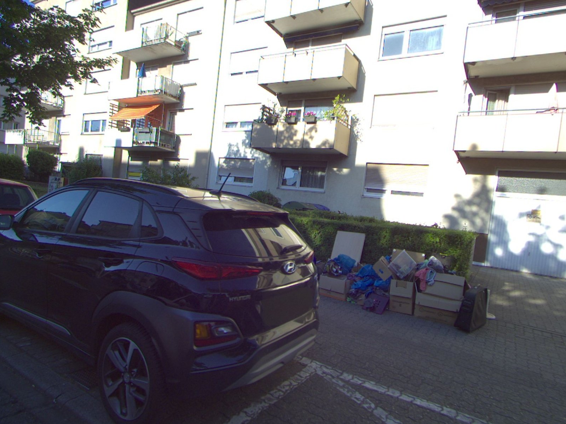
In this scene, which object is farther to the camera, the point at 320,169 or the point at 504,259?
the point at 320,169

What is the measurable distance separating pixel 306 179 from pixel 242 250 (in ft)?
45.7

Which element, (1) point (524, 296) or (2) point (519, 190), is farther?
(2) point (519, 190)

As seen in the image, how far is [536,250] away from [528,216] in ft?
3.57

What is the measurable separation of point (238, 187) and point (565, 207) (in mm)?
13379

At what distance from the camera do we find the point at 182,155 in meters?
20.4

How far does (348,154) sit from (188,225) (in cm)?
1301

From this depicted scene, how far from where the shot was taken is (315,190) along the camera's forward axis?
51.4ft

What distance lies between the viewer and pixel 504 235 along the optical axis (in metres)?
11.6

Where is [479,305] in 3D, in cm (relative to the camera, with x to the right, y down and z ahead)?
(277, 127, 481)

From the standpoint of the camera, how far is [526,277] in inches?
398

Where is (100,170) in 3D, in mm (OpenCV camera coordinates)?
(-11938, -2583, 23363)

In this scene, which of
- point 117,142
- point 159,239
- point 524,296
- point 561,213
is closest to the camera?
point 159,239

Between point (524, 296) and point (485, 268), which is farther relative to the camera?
point (485, 268)

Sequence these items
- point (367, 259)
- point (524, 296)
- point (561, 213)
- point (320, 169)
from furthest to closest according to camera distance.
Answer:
1. point (320, 169)
2. point (561, 213)
3. point (524, 296)
4. point (367, 259)

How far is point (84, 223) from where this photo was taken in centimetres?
284

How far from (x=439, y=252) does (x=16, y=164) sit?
26480 mm

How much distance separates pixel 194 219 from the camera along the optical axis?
2318 millimetres

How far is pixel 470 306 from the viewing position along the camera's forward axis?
4.66m

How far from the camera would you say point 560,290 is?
28.1ft

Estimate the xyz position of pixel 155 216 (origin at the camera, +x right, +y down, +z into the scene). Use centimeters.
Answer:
(-88, 3, 246)

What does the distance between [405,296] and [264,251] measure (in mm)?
3708

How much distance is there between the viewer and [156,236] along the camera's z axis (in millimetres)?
2353
